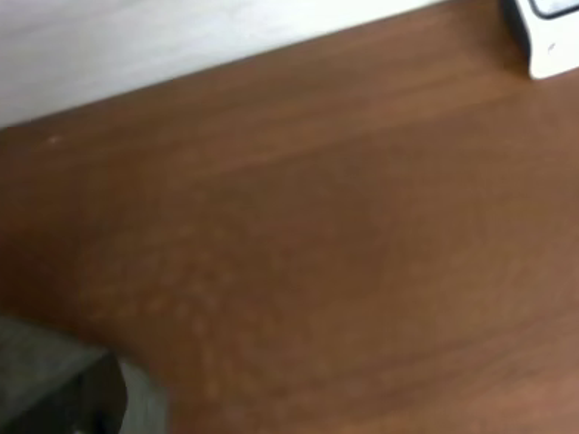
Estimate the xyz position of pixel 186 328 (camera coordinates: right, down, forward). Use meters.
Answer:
(-0.099, 0.110, 0.498)

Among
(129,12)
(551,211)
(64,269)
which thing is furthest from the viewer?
(64,269)

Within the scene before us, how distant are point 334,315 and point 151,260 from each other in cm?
21.0

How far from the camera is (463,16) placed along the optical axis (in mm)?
534

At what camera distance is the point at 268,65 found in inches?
23.24

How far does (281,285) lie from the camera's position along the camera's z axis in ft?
1.589

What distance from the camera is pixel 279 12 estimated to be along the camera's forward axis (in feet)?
1.796

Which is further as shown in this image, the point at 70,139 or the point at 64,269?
the point at 70,139

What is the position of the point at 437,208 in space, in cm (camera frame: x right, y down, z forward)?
(14.8, -0.8, 46.3)

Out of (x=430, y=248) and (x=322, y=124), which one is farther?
(x=322, y=124)

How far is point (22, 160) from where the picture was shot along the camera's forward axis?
647 mm

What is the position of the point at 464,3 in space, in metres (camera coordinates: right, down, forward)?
(0.208, -0.255, 0.540)

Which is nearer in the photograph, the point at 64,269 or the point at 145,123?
the point at 64,269

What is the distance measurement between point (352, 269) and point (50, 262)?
341 mm

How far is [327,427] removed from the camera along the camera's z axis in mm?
424

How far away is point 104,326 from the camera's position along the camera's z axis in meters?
0.527

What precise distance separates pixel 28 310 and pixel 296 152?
0.333 metres

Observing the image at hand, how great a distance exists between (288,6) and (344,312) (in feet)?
1.124

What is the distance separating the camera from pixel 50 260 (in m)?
0.578

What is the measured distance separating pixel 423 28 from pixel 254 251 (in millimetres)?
324

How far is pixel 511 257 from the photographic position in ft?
1.393

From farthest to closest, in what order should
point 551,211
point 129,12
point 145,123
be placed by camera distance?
point 145,123 → point 129,12 → point 551,211

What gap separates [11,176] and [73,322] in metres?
0.222
